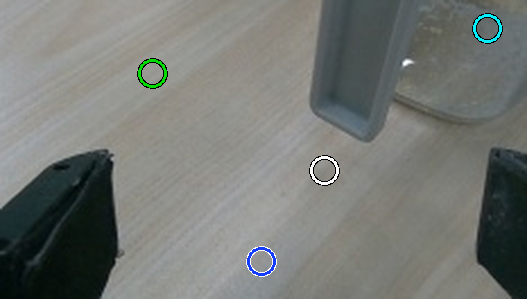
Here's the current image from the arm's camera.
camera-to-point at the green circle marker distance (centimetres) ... 18.7
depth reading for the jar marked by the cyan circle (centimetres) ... 13.7
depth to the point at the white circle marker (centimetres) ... 15.9
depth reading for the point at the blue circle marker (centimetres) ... 14.2
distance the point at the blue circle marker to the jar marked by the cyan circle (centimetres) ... 9.2
